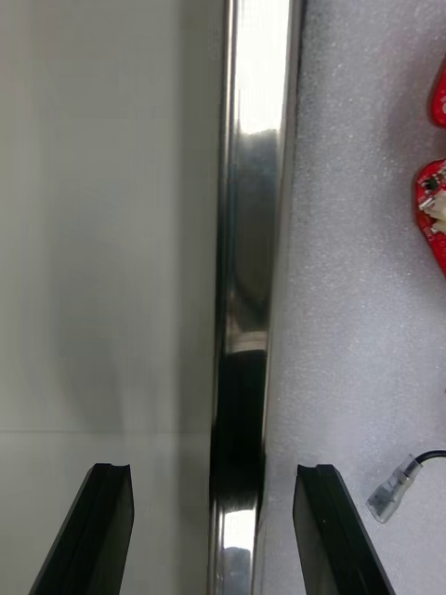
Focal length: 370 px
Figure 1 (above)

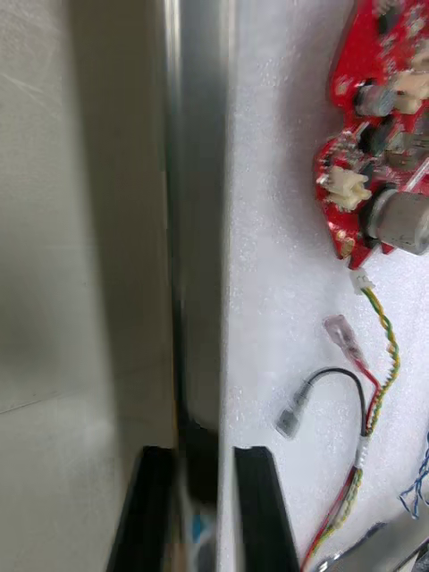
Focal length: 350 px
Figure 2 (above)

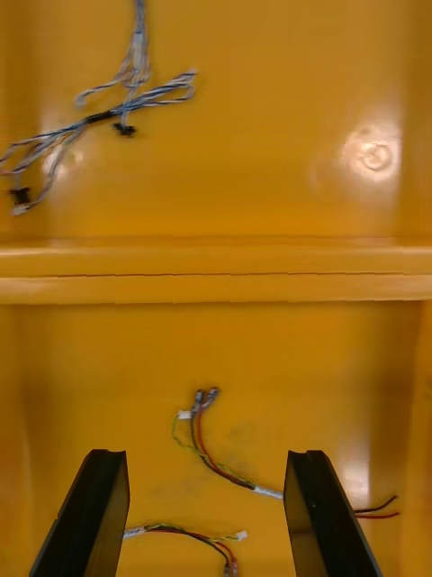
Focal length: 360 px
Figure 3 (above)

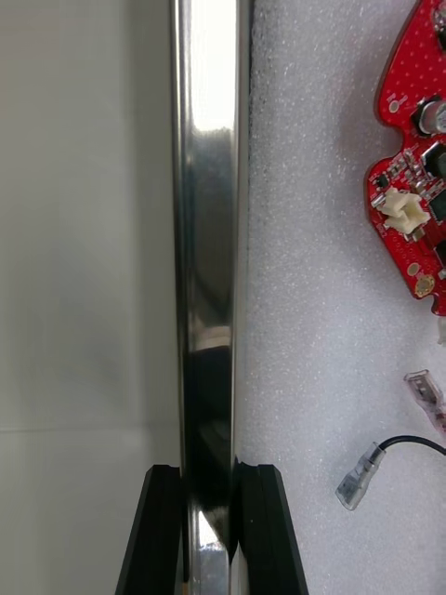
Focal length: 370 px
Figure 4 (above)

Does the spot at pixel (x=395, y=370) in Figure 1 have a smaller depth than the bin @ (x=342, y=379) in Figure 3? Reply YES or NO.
YES

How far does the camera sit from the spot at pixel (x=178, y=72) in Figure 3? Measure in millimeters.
234

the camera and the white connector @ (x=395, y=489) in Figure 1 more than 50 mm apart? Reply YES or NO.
YES

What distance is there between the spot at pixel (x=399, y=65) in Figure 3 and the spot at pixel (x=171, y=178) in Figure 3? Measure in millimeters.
173

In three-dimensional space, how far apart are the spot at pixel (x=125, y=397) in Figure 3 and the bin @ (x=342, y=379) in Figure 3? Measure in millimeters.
165

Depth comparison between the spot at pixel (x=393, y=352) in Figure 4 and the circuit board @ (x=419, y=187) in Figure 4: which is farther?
spot at pixel (x=393, y=352) in Figure 4

